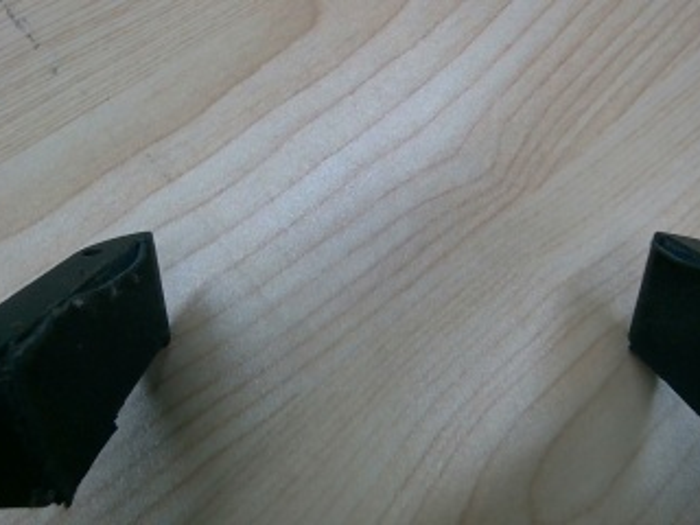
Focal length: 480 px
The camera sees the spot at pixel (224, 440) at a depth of 8.8 cm.
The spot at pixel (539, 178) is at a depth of 10.8 cm.
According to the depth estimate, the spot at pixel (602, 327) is 9.4 cm from the camera.
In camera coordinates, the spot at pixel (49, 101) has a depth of 11.9 cm.
